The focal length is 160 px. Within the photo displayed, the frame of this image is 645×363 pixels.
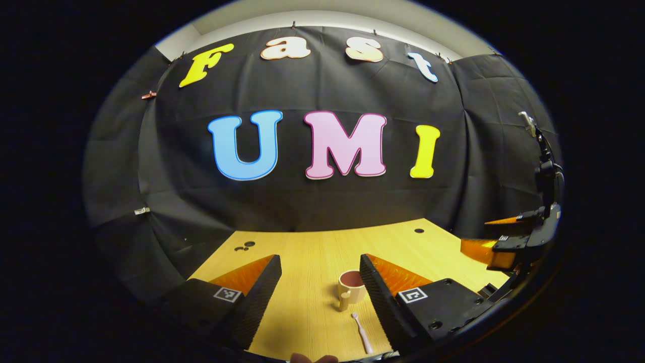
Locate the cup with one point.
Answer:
(350,286)

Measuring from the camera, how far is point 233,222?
668mm

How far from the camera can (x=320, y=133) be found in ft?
2.03

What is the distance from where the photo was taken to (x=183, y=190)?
0.57 metres

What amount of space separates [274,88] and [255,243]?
764 mm

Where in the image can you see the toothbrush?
(361, 331)

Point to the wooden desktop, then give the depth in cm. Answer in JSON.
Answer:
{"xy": [312, 252], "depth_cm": 59.3}

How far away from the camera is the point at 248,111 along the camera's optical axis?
544 millimetres

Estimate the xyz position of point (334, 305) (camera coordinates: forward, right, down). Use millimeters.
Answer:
(321, 33, 370)

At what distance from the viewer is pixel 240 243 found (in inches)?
24.66

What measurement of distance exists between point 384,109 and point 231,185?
780 mm

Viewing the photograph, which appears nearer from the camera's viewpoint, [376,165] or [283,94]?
[283,94]

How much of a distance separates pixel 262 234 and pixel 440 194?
1010 mm

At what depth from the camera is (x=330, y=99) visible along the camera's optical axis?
1.897 feet

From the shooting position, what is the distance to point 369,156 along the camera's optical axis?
663mm

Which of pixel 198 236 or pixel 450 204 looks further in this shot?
pixel 450 204

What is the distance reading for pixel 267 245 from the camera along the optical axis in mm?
638

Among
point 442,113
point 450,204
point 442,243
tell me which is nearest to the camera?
point 442,243

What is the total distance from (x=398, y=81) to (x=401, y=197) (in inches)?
26.53

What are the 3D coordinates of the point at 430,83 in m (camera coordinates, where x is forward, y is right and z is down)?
(0.585, 0.619, -0.662)
